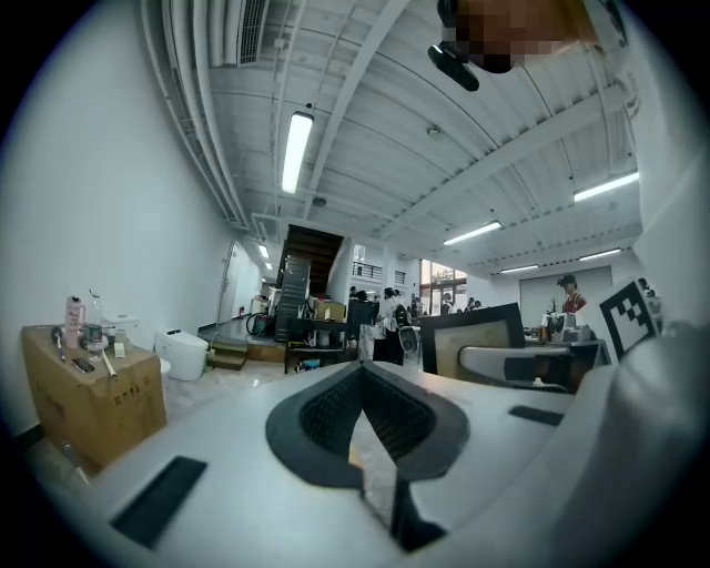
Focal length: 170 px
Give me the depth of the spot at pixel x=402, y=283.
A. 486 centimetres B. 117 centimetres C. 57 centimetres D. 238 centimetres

A

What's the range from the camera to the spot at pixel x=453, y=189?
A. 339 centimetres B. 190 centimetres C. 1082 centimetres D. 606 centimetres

B

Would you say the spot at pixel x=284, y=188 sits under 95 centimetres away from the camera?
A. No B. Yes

A

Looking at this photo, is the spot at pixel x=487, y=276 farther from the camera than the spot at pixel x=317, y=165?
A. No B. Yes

B

